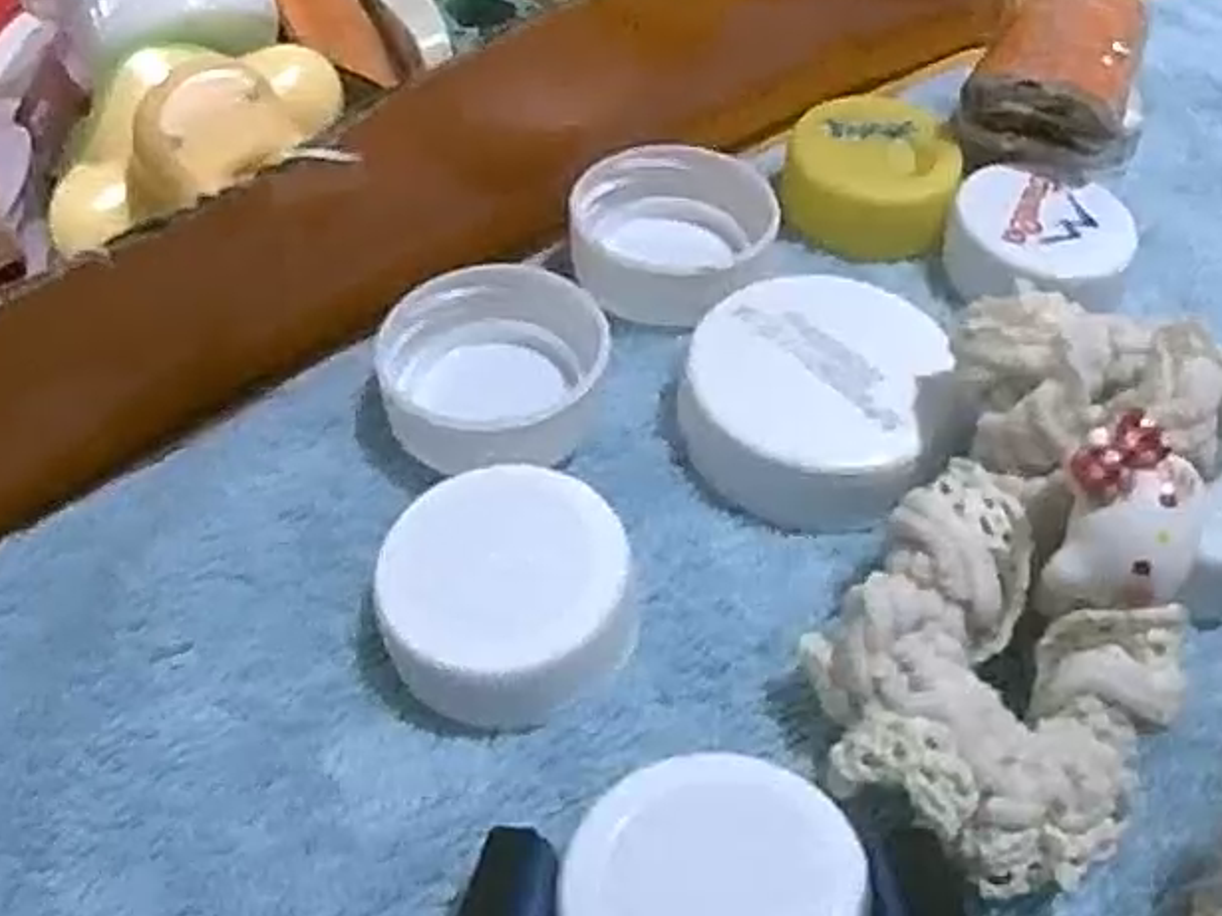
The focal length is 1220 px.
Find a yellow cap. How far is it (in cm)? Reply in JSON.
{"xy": [867, 167], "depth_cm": 18.7}
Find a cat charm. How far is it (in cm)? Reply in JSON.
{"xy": [1123, 537], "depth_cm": 12.5}
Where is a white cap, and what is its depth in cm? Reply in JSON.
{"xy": [712, 905], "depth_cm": 11.3}
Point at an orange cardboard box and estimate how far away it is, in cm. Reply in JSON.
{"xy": [243, 312], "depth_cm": 15.7}
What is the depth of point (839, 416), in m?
0.155
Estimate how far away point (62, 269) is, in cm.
12.8
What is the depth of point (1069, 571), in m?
0.128
